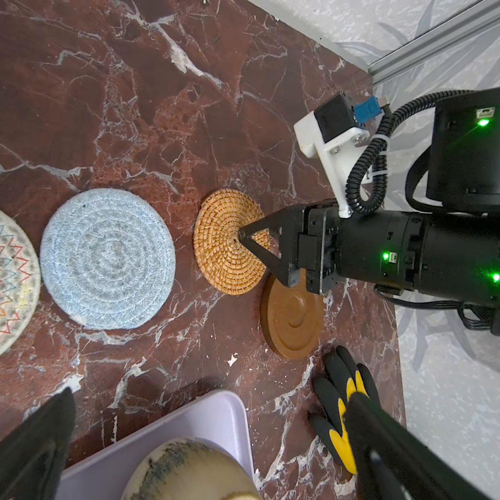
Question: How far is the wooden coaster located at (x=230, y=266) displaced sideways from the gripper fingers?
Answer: right 2.6 centimeters

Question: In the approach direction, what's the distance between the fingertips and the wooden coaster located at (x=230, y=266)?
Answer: 19.7 centimeters

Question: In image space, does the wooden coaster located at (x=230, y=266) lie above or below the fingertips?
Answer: above

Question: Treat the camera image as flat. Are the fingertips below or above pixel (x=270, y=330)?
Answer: below

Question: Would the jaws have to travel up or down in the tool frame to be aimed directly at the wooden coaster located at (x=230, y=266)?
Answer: down

